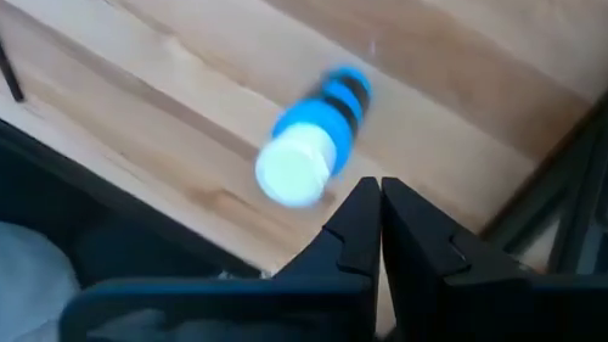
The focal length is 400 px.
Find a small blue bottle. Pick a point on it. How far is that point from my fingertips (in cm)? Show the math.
Where the fingertips would meet: at (385, 189), depth ≈ 10.9 cm
Small blue bottle: at (305, 155), depth ≈ 14.1 cm
Forward = object depth − fingertip depth = 14.1 − 10.9 = 3.2 cm
Right of the fingertips ≈ -2.5 cm
Down from the fingertips ≈ -0.7 cm
Total distance = √(forward² + right² + down²) = √(3.2² + (-2.5)² + (-0.7)²) = 4.1 cm
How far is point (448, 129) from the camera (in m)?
0.23
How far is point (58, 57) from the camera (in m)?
0.27
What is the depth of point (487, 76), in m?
0.21
